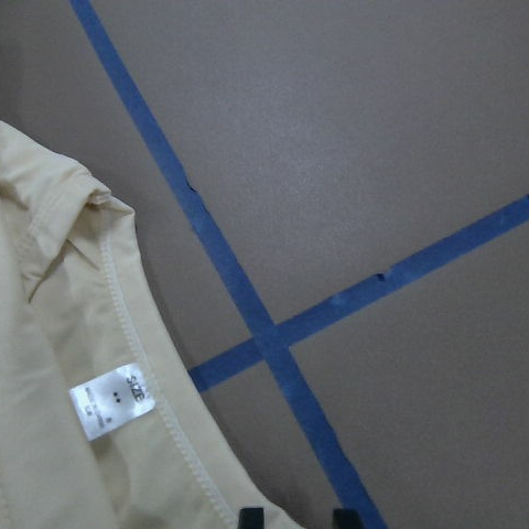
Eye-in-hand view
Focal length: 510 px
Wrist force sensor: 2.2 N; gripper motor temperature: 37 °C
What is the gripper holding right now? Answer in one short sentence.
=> The gripper doesn't appear to be holding anything.
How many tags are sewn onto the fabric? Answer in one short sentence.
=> There is one tag on the fabric.
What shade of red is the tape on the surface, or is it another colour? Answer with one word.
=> Blue
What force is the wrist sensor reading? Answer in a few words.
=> 2.2 N
how far away is the label seen at [112, 399] from the camera in this shot
Report lengths in cm.
=> The camera is 19.0 centimeters from the label seen at [112, 399].
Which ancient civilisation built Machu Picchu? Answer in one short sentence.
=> Machu Picchu was built by the Inca.
I'm curious how wide the label seen at [112, 399] is. Report lengths in cm.
=> About 2.7 centimeters.
